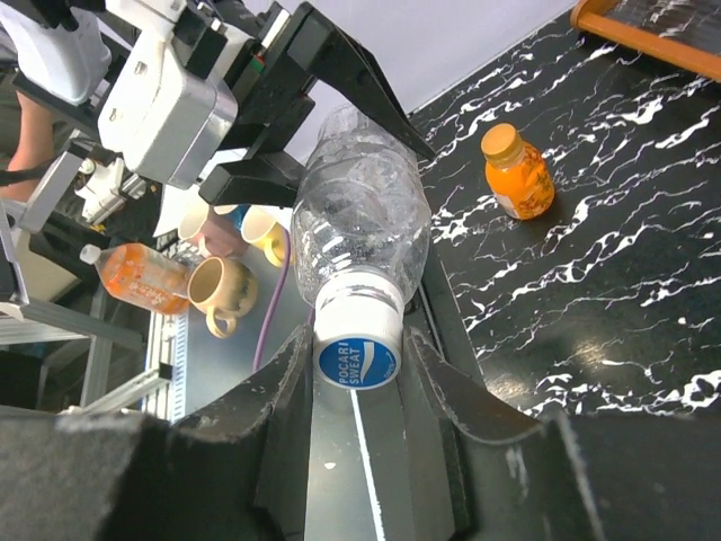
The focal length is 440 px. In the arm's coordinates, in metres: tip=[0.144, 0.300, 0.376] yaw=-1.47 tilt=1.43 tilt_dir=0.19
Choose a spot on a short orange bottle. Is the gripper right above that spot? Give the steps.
Short orange bottle: pixel (518, 174)
Where the gripper would land: (359, 332)
Offset right in the image ≈ 0.028 m
Offset up in the image ≈ 0.278 m
Image right, in the arm's axes = (cos(yaw), sin(yaw)) = (cos(-1.47), sin(-1.47)) = (0.101, -0.995)
Image up, in the arm's axes = (-sin(yaw), cos(yaw)) = (0.995, 0.101)
Move = offset right × image right + offset up × image up = 0.028 × (0.101, -0.995) + 0.278 × (0.995, 0.101) = (0.279, 0.000) m
New position = tip + move = (0.144, 0.300) + (0.279, 0.000) = (0.423, 0.300) m
Length of the move = √(0.279² + 0.000²) = 0.279 m
Lined up (within 0.02 m)? 0.279 ≥ 0.02, so no
